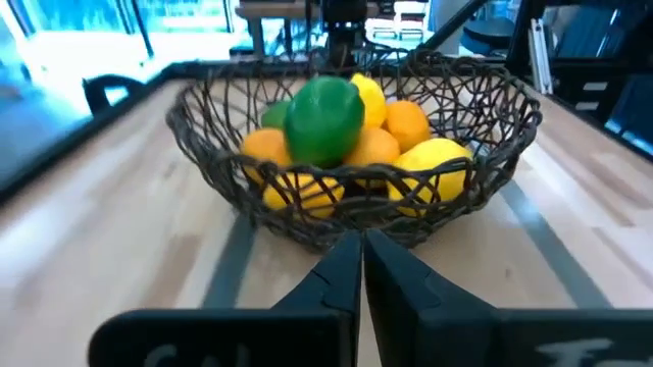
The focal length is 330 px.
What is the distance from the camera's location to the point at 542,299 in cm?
24.1

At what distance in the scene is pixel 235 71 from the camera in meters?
0.691

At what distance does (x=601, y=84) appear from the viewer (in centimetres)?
69.6

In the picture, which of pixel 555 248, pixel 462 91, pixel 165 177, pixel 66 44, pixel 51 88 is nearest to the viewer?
pixel 555 248

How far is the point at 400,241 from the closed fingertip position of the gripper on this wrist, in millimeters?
149

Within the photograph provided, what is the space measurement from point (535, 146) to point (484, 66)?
0.162m

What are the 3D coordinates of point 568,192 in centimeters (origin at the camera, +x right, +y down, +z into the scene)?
(25.4, 0.5, 34.8)

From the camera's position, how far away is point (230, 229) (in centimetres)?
30.9

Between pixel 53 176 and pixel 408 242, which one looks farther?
pixel 53 176

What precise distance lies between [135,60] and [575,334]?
181.10 inches

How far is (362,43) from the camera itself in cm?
68.2

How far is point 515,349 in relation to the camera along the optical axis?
0.119 feet

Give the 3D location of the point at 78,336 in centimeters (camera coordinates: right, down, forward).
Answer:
(-17.2, 10.2, 22.3)

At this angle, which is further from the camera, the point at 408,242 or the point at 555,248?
the point at 555,248

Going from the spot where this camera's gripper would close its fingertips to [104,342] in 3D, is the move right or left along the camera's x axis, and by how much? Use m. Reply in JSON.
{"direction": "left", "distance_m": 0.035}

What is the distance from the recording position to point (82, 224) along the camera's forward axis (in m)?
0.317

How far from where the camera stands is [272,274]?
0.265 metres

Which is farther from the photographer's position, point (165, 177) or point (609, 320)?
point (165, 177)

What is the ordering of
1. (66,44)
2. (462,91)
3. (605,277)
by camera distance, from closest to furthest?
(605,277)
(462,91)
(66,44)

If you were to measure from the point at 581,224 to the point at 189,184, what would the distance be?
40.1cm

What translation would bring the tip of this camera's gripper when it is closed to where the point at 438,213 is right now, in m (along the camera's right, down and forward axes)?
(0.062, -0.001, 0.110)

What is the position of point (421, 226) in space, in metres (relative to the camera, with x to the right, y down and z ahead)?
(0.065, 0.028, 0.232)

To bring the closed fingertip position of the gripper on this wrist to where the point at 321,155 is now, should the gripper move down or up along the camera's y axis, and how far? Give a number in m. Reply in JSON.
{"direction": "up", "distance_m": 0.047}

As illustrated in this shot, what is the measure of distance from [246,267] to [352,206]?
11.7 centimetres

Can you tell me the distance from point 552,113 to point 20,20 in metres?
5.916

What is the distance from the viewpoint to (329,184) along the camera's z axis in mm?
204

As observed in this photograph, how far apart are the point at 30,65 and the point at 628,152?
507.7 centimetres
